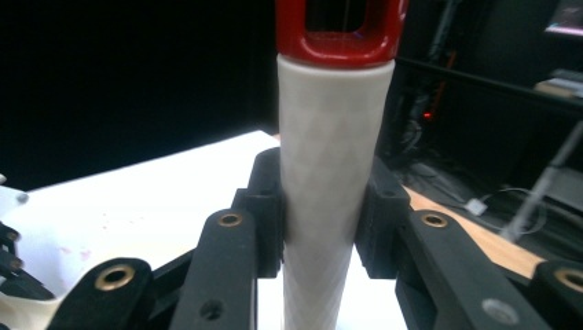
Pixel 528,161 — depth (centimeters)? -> 137.0 cm.
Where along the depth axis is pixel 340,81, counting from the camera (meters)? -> 0.061 m.
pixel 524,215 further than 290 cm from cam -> No.
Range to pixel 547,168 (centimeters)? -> 125.4 cm.
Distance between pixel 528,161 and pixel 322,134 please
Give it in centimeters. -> 170.2 cm.
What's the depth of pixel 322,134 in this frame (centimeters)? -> 6.8 cm.
